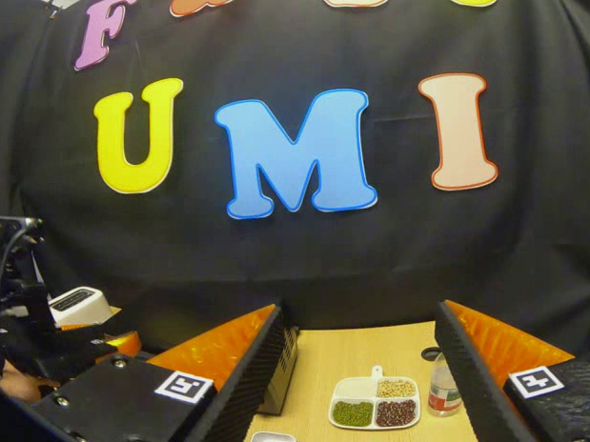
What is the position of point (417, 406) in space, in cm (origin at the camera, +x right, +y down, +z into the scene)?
(18.4, 37.4, 40.2)

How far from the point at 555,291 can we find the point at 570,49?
2.235 feet

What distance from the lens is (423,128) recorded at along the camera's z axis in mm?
554

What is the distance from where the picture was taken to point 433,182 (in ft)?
1.899

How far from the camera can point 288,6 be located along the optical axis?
0.530m

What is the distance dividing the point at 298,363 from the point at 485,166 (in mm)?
632

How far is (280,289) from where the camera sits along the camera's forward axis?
2.293 ft

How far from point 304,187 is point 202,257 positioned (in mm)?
316

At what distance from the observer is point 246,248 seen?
0.687 metres

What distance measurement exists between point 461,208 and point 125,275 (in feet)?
2.877

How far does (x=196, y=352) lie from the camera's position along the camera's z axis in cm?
10.9

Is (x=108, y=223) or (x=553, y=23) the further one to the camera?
(x=108, y=223)

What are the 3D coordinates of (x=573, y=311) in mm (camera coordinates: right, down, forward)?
(669, 300, 494)

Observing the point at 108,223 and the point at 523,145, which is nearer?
the point at 523,145

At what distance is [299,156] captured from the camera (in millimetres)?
614

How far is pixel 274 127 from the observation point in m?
0.605

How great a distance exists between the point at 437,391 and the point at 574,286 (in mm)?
507

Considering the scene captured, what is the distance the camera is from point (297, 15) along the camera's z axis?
21.00 inches

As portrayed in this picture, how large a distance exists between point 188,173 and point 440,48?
0.651m

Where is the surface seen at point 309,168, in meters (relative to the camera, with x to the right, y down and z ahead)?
(0.028, -0.123, 0.617)
